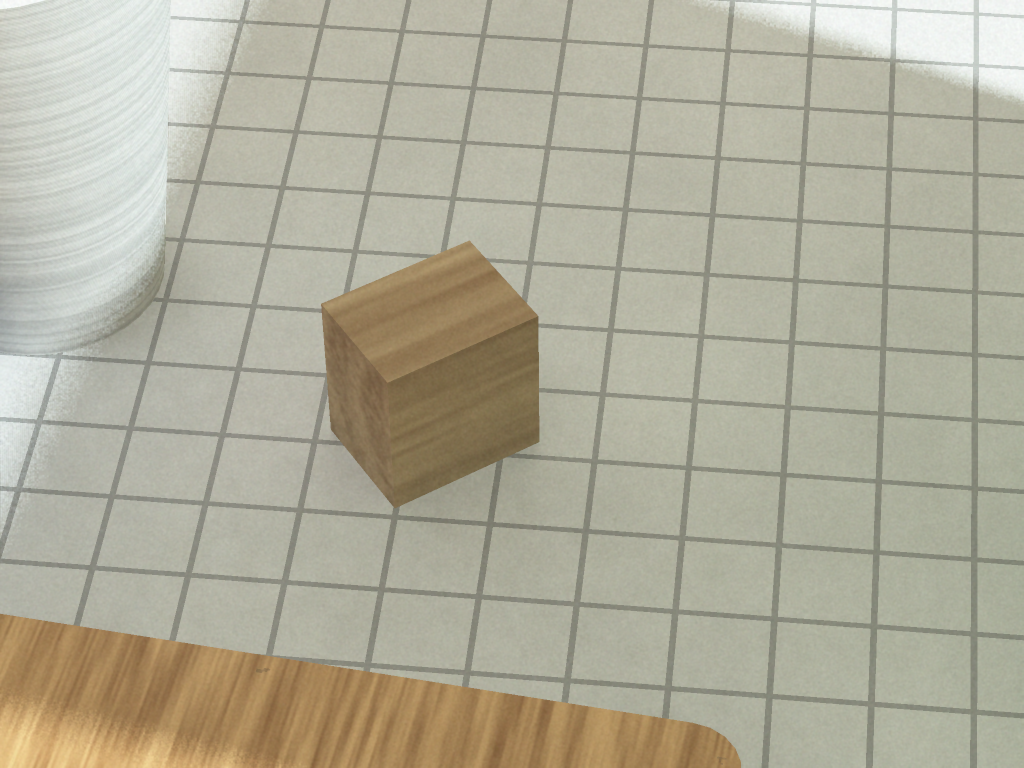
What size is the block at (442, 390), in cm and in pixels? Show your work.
Physical size ≈ 4.4 cm
Edges: (392, 273), (476, 470)
Size in the image = √((476 − 392)² + (470 − 273)²) = 214 px
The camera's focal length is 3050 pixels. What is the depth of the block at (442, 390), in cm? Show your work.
Depth = focal length × physical size ÷ size in the image = 3050 × 4.4 ÷ 214 = 62.7 cm
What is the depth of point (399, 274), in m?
0.604
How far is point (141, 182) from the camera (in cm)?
62.0
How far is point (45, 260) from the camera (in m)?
0.617
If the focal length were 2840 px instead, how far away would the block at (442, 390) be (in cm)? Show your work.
Depth = focal length × physical size ÷ size in the image = 2840 × 4.4 ÷ 214 = 58.4 cm
